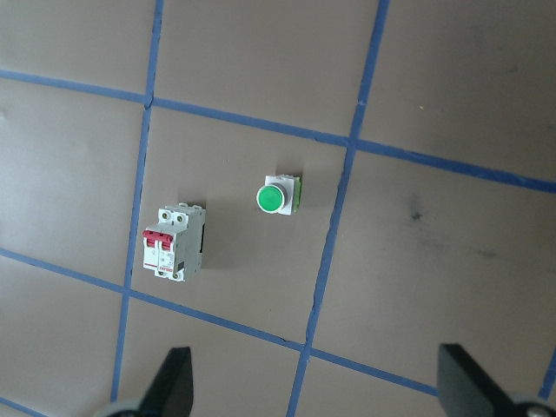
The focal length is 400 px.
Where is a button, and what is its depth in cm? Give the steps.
Position in the image: (275, 195)
Edges: (256, 199), (284, 199)
Apparent size = 284 - 256 = 28 px
Real size ~ 2.7 cm
Distance from the camera = focal length * real size / apparent size = 400 * 2.7 / 28 = 38.6 cm
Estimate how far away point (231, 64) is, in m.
0.429
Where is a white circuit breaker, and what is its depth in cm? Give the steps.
Position in the image: (176, 241)
Edges: (169, 279), (176, 205)
Apparent size = sqrt((176 - 169)**2 + (279 - 205)**2) = 74 px
Real size ~ 8.0 cm
Distance from the camera = focal length * real size / apparent size = 400 * 8.0 / 74 = 43.2 cm
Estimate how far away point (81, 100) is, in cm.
48.2
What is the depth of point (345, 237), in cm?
42.8
